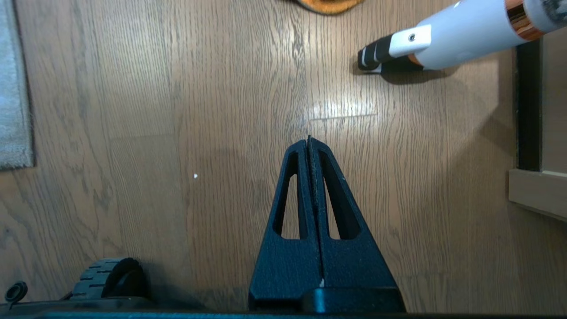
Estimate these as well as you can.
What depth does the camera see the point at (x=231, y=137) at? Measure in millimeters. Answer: About 530 millimeters.
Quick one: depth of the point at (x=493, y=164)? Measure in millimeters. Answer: About 523 millimeters.
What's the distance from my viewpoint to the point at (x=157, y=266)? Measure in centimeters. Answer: About 55.4 centimeters.
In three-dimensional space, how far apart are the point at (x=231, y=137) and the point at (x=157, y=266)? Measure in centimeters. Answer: About 29.3 centimeters.
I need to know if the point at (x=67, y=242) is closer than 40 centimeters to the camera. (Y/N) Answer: N.
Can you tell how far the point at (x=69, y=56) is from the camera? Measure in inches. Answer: About 20.7 inches.
